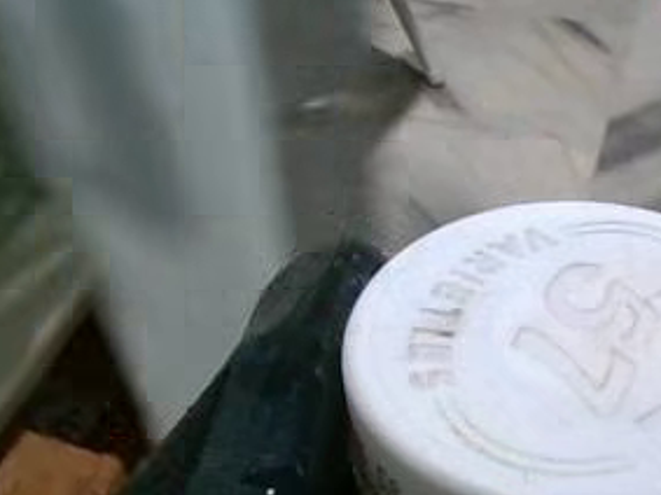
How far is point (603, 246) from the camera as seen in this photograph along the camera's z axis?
2.99 inches

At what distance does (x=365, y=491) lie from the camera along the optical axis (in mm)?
68

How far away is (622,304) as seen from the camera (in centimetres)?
7.0

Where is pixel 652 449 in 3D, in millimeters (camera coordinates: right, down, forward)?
(21, 13, 59)

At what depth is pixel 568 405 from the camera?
0.06 metres

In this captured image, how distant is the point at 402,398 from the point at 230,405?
0.039 ft

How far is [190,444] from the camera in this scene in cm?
6.5

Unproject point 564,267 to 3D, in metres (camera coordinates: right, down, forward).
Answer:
(0.019, 0.002, 0.074)

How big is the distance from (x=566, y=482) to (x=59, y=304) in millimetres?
809

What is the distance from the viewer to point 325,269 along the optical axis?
3.27 inches

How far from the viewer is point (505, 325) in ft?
0.23

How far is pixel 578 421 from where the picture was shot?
61 millimetres

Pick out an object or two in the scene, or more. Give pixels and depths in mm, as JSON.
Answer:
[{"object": "white-capped jar", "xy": [589, 391], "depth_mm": 63}]
